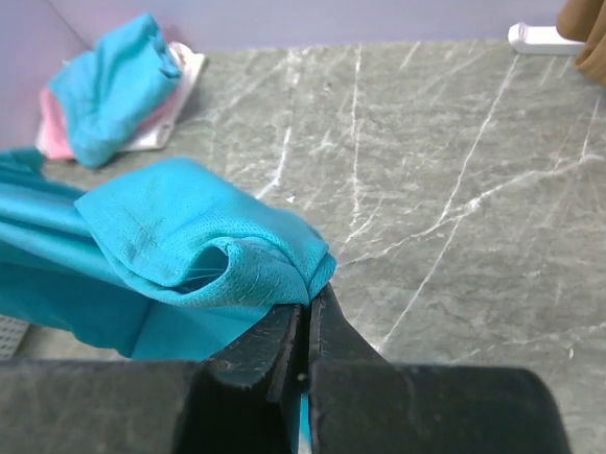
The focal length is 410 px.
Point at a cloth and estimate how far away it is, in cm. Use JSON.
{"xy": [109, 89], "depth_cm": 68.0}
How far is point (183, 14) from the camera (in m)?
0.69
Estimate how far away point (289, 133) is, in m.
0.61
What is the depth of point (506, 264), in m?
0.44
